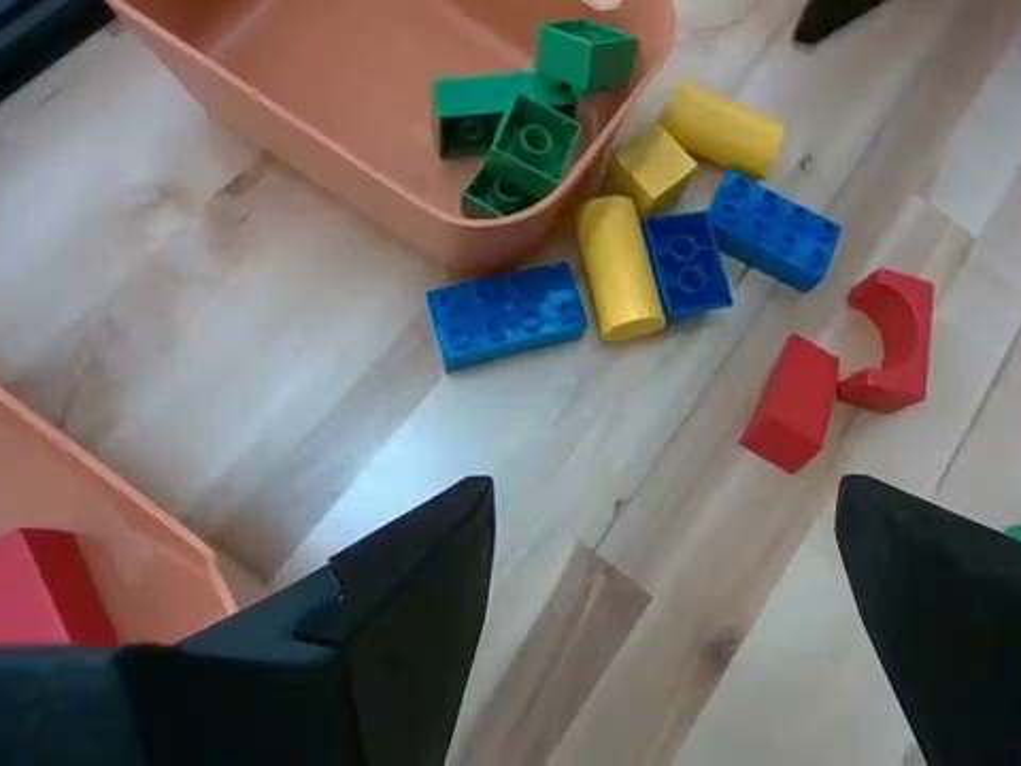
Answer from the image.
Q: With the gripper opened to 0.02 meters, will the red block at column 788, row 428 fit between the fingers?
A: no
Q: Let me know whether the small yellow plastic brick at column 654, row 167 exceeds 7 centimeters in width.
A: no
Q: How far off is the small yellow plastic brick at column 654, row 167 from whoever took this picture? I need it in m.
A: around 0.317 meters
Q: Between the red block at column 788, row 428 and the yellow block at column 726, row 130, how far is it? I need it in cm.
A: around 14.8 centimeters
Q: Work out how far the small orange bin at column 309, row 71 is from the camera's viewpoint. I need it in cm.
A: around 32.8 centimeters
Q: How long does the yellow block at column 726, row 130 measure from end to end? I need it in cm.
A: around 5.8 centimeters
